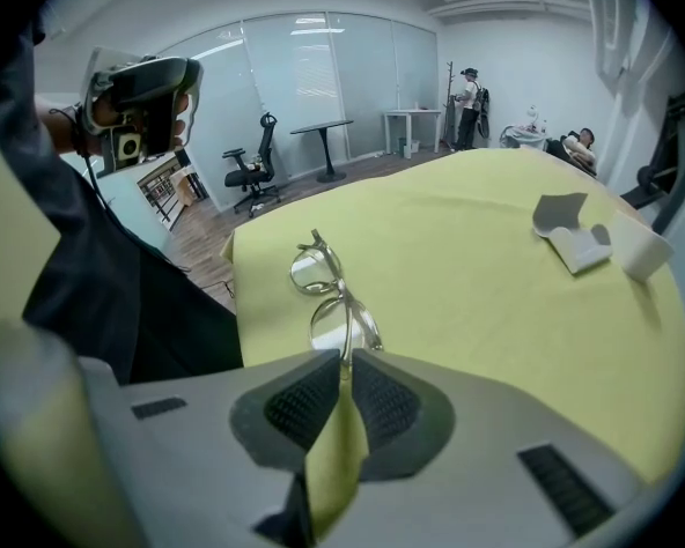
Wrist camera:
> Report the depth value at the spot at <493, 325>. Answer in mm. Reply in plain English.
The distance between the lens and the spot at <493, 325> is 118 millimetres.
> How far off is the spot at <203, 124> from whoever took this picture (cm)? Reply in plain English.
The camera sees the spot at <203, 124> at a depth of 134.4 centimetres.
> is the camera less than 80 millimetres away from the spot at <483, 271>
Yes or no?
no
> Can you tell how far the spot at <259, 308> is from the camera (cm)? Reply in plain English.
The camera is separated from the spot at <259, 308> by 16.7 centimetres.
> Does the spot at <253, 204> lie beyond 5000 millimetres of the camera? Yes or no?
no
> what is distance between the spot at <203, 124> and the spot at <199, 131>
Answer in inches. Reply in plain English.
The segment joining the spot at <203, 124> and the spot at <199, 131> has a length of 3.8 inches.
